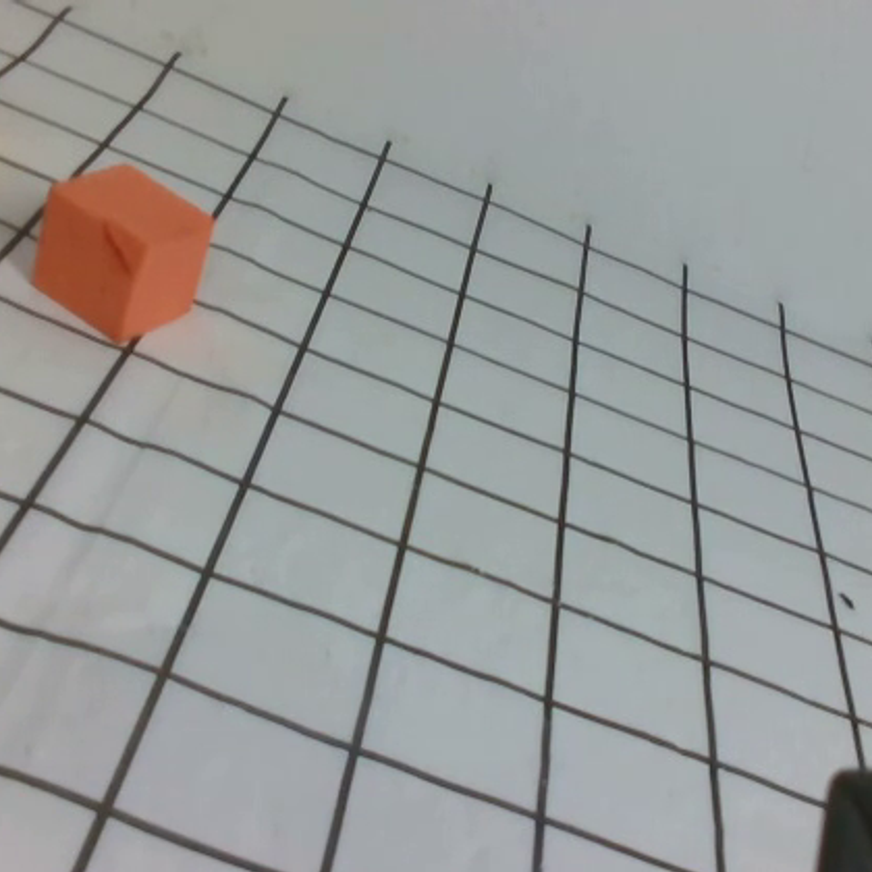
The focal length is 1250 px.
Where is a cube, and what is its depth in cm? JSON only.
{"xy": [123, 243], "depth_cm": 31.1}
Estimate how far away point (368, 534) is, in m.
0.307
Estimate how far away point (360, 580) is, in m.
0.295
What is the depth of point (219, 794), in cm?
24.0
